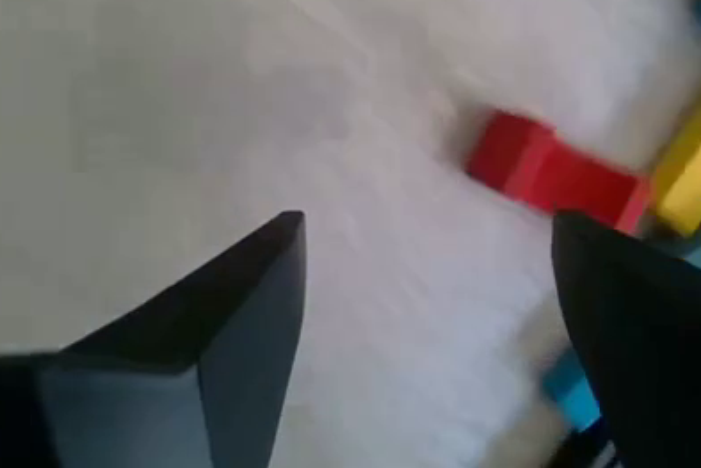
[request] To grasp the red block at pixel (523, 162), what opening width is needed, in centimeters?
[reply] 3 centimeters
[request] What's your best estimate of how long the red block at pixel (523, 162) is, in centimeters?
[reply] 7 centimeters
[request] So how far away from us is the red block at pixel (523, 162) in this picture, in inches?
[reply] 8 inches
